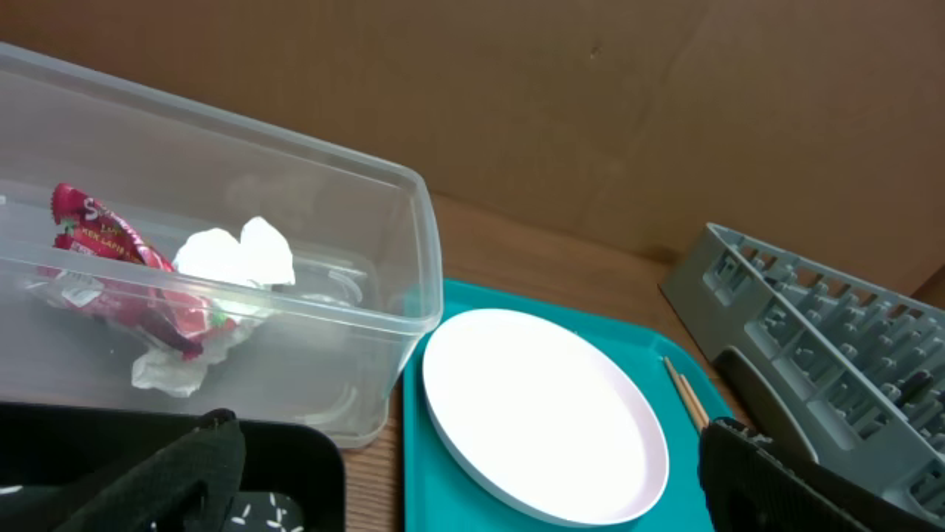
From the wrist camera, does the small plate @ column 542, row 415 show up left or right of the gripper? right
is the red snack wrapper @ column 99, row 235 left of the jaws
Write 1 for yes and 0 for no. 1
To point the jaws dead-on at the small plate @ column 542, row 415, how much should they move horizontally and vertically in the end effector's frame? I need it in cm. 5.0 cm to the right / 17.6 cm down
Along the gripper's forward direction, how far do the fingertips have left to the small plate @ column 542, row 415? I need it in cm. approximately 19.3 cm
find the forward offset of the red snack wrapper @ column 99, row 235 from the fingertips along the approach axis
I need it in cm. approximately 17.1 cm
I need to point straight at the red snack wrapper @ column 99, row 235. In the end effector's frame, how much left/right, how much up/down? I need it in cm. 20.6 cm to the left / 2.7 cm down
